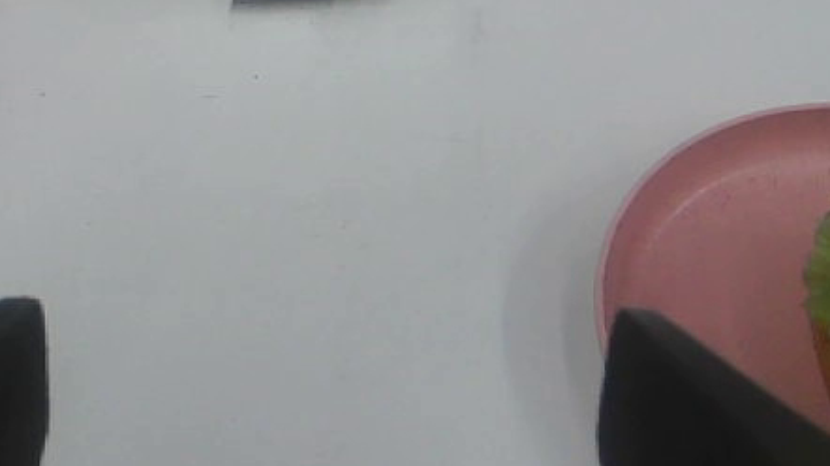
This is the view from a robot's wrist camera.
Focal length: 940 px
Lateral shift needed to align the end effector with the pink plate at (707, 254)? Right: 15.6 cm
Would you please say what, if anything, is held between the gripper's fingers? Nothing appears to be held between the fingers.
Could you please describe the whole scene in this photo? The photo shows a mostly bare white surface with part of a pink plate on the right, and something green and orange on the plate is cut off by the edge of the view. A sliver of a dark object is visible at the top, and dark shapes that look like gripper fingers appear in the lower corners.
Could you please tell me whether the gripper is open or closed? The gripper appears to be open.
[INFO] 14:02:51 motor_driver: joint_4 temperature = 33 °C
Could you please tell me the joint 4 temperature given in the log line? The logged temperature of joint 4 is 33 °C.
